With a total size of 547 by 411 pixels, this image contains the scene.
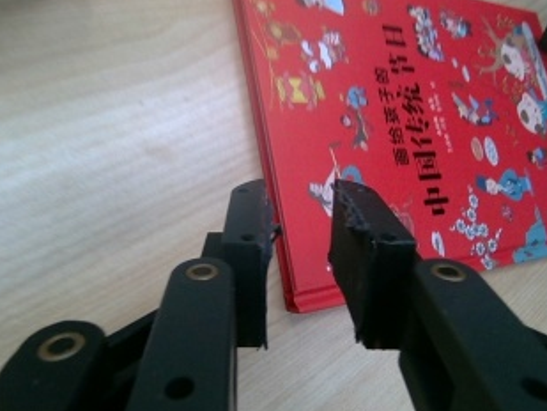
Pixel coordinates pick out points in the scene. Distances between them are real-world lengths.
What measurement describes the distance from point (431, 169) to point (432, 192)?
0.041ft

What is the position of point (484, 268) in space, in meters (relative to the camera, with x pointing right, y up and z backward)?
(0.111, -0.033, -0.205)

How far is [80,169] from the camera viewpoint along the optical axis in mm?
141

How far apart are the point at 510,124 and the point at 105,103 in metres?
0.236

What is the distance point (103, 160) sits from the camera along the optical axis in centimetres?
14.5

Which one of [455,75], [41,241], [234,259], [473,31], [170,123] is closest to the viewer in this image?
[234,259]

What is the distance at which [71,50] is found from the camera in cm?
15.0

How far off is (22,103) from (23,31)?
3.0 centimetres

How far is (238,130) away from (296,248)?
60 mm

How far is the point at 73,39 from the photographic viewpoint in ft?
0.495

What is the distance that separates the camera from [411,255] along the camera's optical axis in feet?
0.257

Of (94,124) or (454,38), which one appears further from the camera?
(454,38)

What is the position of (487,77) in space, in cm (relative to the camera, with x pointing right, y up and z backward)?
(13.6, 8.1, -24.7)

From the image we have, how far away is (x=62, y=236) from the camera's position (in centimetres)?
13.4

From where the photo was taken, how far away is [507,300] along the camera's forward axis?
0.224 m

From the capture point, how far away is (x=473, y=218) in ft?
0.690

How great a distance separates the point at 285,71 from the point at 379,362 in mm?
141

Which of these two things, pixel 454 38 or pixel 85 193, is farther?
pixel 454 38

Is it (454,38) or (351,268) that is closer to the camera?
(351,268)

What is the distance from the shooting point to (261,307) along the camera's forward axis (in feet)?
0.266

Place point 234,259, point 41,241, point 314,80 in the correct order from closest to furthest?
1. point 234,259
2. point 41,241
3. point 314,80

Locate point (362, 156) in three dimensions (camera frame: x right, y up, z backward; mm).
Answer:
(43, 23, -187)
